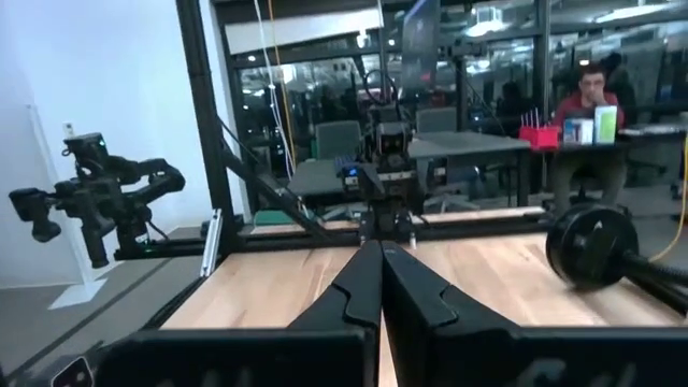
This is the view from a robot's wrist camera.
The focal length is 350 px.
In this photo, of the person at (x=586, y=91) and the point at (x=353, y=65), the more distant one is the point at (x=353, y=65).
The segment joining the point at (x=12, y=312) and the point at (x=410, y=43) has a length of 3.24 m.
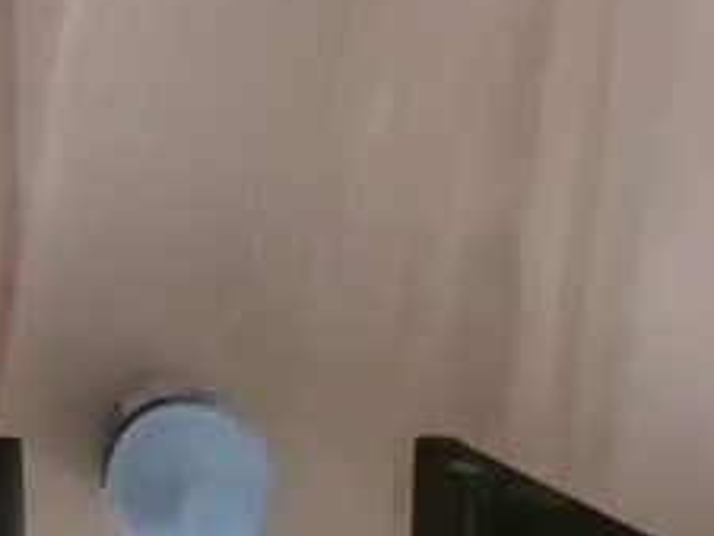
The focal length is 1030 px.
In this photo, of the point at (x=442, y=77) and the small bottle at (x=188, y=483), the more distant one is the point at (x=442, y=77).
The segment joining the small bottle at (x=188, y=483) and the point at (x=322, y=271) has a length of 0.05 m.
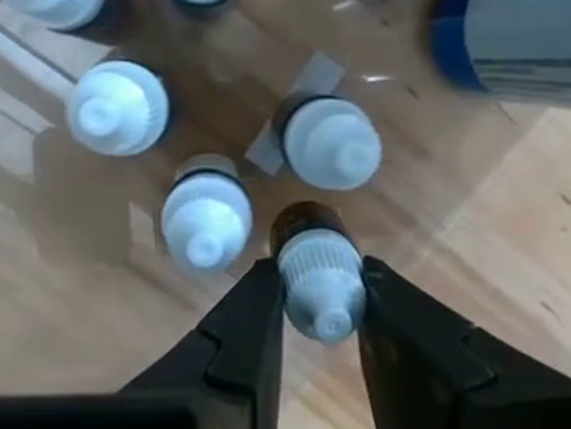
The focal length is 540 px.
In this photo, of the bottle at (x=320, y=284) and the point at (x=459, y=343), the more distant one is the bottle at (x=320, y=284).
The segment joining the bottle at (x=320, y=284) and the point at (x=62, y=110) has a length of 0.08 m.
